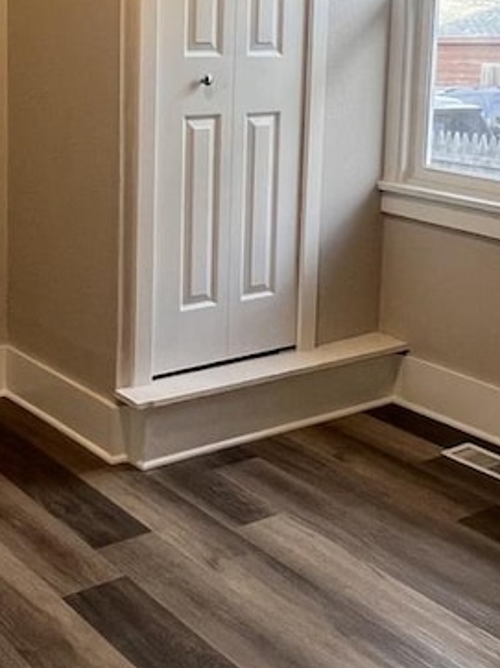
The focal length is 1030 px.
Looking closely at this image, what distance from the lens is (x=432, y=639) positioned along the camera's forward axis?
253 centimetres

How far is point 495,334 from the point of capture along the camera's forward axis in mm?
3553

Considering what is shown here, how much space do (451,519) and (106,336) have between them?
113cm

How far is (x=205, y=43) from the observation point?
122 inches

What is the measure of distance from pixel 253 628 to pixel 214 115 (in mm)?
1513

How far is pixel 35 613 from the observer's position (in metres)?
2.49

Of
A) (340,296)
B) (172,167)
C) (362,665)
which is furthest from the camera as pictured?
(340,296)

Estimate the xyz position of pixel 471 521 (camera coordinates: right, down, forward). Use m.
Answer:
(0.61, 0.51, 3.07)

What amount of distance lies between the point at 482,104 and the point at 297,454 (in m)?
1.31

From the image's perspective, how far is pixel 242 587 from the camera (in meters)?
2.66

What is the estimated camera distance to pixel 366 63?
11.8 ft

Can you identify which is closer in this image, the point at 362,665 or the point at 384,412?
the point at 362,665

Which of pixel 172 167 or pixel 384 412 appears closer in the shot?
pixel 172 167

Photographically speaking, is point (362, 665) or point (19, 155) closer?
point (362, 665)

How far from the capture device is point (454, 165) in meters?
3.60

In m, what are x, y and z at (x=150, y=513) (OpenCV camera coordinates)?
(-0.28, 0.49, 2.98)

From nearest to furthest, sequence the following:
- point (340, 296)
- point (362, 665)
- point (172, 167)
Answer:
point (362, 665) < point (172, 167) < point (340, 296)

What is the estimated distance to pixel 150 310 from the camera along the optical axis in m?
3.20

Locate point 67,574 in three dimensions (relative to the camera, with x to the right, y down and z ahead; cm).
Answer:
(-46, 59, 265)

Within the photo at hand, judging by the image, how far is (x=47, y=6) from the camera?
126 inches

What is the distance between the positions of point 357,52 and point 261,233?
74 centimetres

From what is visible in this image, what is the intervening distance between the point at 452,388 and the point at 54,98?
169 cm

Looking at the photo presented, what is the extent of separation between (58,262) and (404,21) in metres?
1.48
